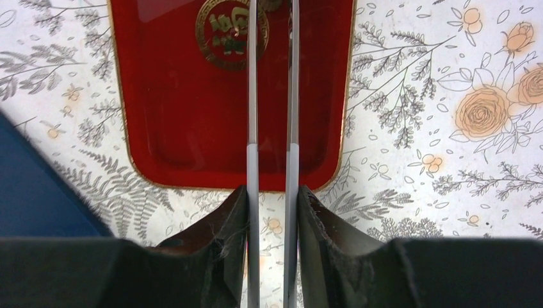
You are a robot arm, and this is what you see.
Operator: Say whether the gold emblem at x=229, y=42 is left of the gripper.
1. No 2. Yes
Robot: 2.
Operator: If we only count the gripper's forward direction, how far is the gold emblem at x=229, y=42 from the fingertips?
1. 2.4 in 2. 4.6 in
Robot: 2.
